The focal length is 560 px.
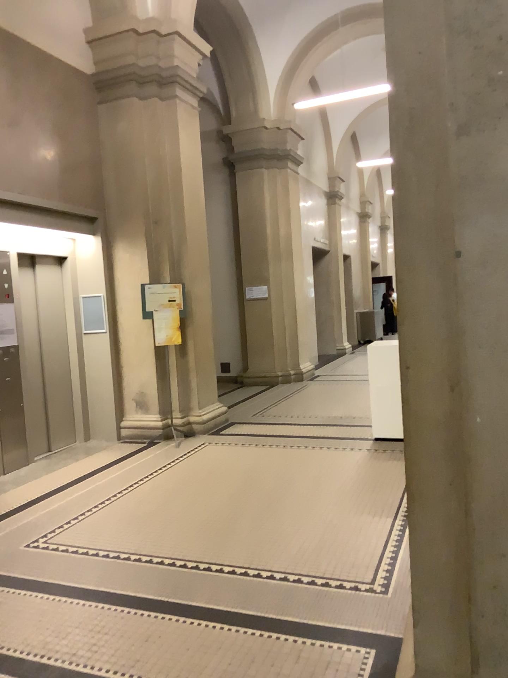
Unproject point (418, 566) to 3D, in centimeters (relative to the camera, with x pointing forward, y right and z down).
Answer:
(183, 54, 77)

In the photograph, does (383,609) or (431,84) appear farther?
(383,609)

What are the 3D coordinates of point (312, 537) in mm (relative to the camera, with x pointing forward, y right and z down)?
(3566, 377, 1309)

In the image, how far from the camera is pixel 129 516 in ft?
13.5

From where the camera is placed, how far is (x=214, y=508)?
4184 mm

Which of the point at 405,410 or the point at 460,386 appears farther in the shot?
the point at 405,410

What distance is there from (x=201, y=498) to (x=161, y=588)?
137cm

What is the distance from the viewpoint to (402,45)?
5.55 ft

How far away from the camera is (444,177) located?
5.31 feet

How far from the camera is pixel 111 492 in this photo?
4.64 metres

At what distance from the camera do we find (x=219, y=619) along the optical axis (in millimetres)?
2715

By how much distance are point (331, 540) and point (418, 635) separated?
167cm

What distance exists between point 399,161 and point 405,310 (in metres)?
0.46

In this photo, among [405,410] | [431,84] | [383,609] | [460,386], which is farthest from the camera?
[383,609]

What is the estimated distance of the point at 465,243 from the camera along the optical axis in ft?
4.92

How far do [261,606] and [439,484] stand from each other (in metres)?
1.54

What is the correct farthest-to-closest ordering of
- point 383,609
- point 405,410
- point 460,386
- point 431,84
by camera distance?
point 383,609, point 405,410, point 431,84, point 460,386

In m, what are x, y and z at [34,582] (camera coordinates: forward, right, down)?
(3.21, -1.25, 1.43)

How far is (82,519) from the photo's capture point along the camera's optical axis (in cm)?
411

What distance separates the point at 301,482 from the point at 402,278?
3.18 m

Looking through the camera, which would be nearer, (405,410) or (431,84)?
(431,84)

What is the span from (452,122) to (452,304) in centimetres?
50

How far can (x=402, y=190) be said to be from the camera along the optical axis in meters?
1.76
